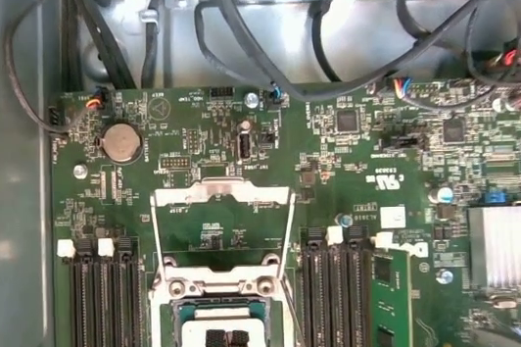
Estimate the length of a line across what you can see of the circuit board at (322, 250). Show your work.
Real size ~ 21.8 cm
Opposite edges: (56, 244), (470, 254)
Apparent size = sqrt((470 - 56)**2 + (254 - 244)**2) = 414 px
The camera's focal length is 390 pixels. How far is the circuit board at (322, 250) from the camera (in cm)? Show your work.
Distance from the camera = focal length * real size / apparent size = 390 * 21.8 / 414 = 20.5 cm
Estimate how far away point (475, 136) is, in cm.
21.0
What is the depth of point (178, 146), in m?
0.21
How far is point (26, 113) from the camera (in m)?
0.19
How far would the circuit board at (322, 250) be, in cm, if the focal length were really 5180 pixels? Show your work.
Distance from the camera = focal length * real size / apparent size = 5180 * 21.8 / 414 = 272.8 cm
